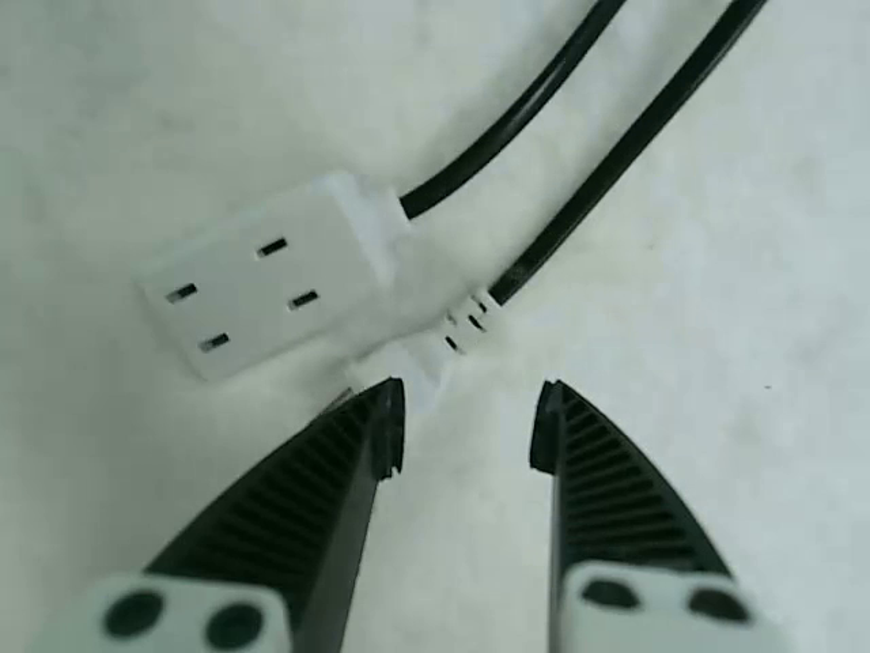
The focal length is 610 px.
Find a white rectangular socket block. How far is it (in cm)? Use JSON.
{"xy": [264, 282], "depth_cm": 14.8}
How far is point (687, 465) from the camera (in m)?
0.159
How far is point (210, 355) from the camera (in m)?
0.155
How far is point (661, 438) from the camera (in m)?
0.157
